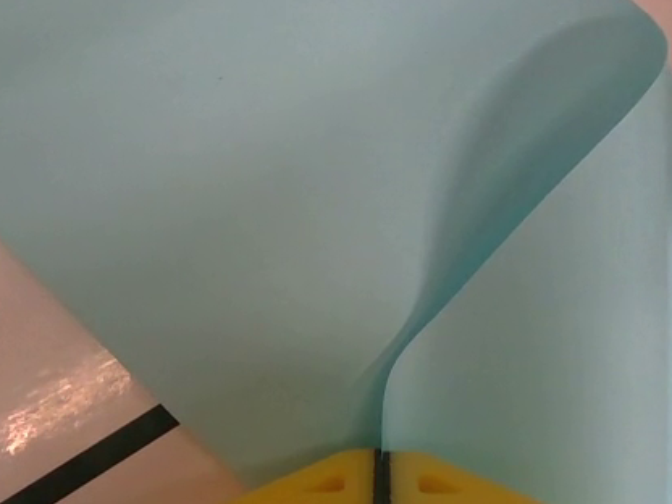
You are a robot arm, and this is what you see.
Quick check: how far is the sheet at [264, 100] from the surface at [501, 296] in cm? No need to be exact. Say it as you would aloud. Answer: five centimetres
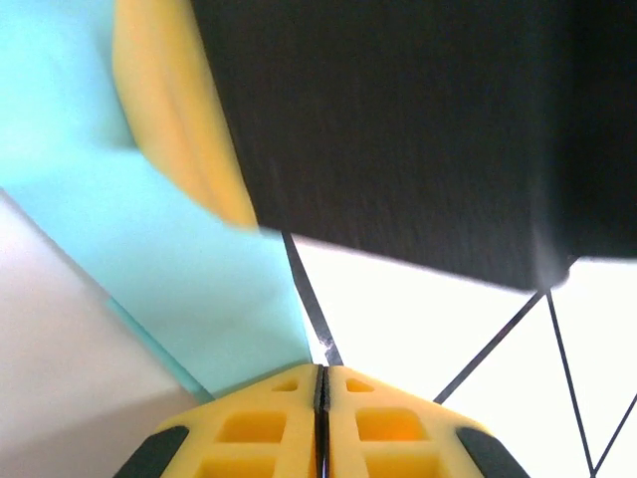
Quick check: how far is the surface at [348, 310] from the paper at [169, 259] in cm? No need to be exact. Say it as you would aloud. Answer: five centimetres
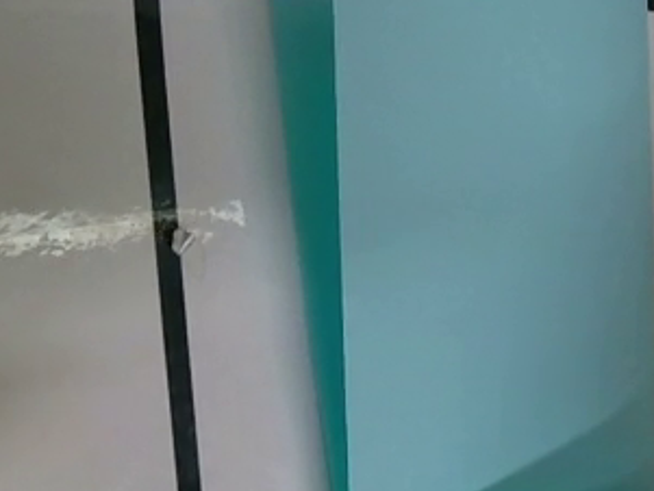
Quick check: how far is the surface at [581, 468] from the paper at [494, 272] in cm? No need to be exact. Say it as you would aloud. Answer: five centimetres
